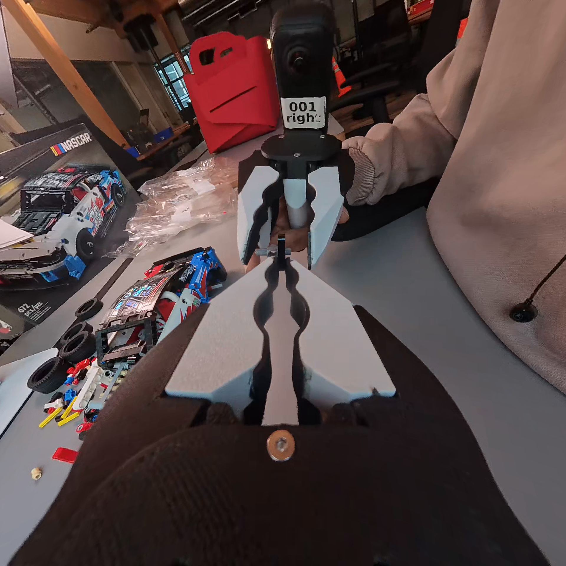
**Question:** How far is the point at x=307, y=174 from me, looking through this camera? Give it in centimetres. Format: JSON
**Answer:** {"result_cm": 21.5}

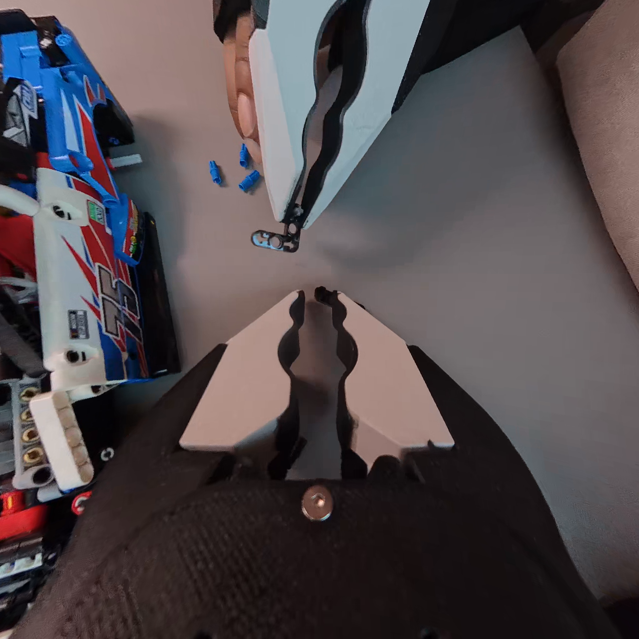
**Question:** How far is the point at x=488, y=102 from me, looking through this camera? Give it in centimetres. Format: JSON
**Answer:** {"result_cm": 19.2}

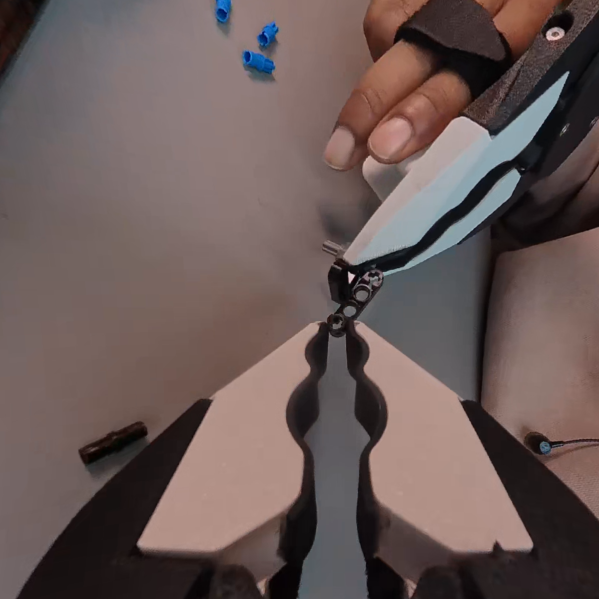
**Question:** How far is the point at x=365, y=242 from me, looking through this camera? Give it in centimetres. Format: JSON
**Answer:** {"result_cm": 15.4}

